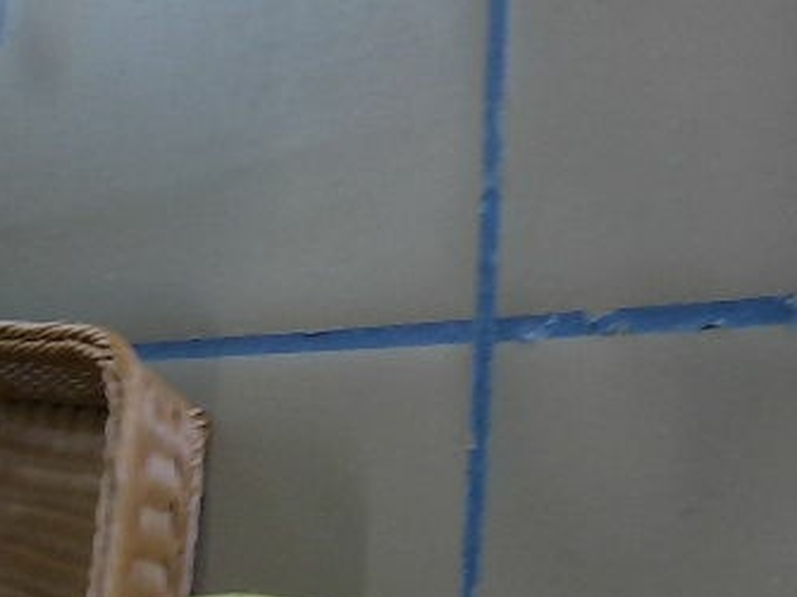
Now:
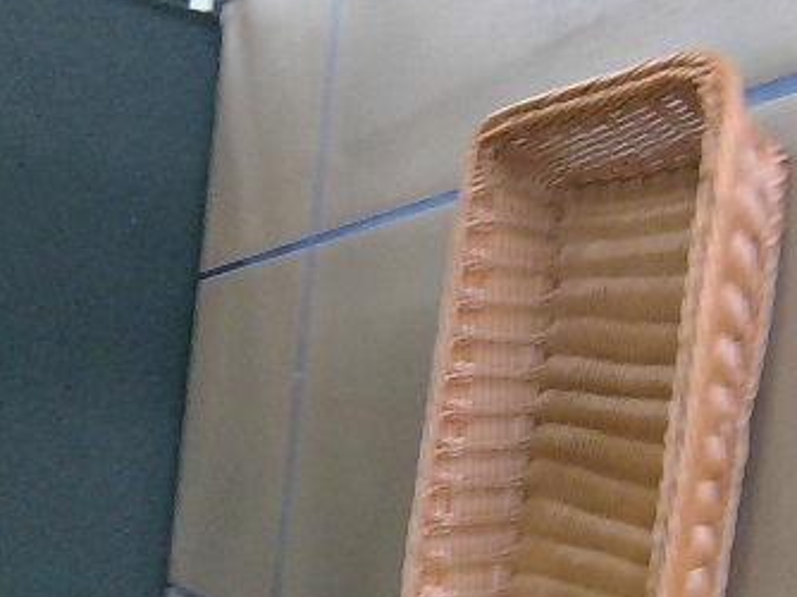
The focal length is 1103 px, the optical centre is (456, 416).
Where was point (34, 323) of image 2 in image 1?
out of view
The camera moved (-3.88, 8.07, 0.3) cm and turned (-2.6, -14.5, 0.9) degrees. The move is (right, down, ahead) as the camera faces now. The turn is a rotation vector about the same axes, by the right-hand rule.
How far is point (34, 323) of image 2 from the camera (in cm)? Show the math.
In image 1: out of view, so can't triangulate
Depth ~ 137.5 cm
